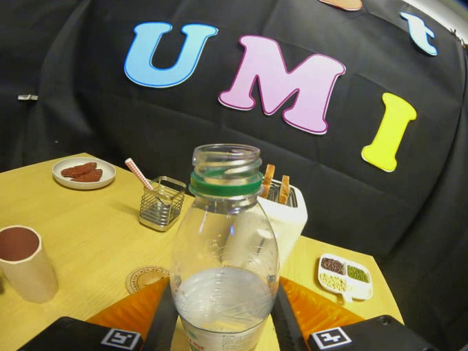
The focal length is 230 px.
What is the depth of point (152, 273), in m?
0.33
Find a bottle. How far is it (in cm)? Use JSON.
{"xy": [225, 250], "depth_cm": 9.5}
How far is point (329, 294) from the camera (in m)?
0.37
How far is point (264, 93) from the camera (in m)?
0.60
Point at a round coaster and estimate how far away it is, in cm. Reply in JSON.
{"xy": [148, 274], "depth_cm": 32.0}
